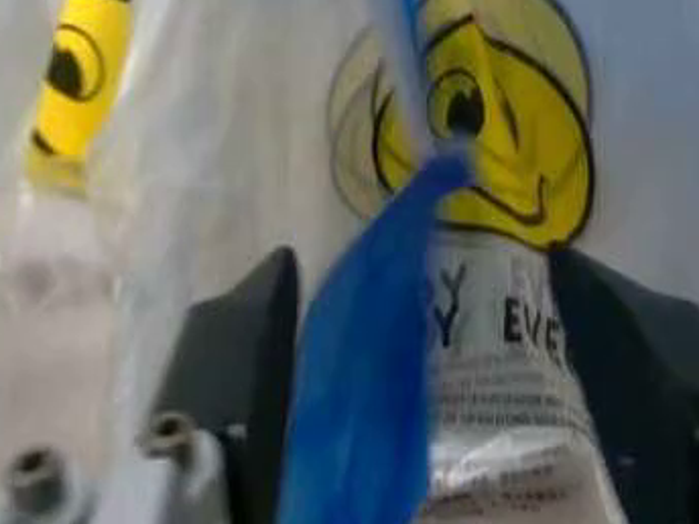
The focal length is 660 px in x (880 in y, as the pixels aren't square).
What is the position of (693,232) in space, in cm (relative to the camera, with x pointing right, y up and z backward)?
(7.6, 0.5, -14.5)

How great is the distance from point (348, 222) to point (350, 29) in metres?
0.054

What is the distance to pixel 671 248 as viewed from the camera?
15.3cm

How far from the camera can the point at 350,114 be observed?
0.799 ft

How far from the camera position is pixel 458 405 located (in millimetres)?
266

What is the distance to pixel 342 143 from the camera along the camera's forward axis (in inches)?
9.74

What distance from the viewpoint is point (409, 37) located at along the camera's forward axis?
0.752 ft

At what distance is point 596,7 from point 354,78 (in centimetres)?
10.3

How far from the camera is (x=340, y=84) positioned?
0.241m

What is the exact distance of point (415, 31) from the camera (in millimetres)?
229

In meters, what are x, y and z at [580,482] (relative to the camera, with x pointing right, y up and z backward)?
(0.083, -0.060, -0.234)

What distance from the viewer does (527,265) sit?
22.6 centimetres

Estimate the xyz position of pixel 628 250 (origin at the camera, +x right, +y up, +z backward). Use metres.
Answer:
(0.071, 0.002, -0.167)

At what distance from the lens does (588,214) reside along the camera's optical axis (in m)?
0.178
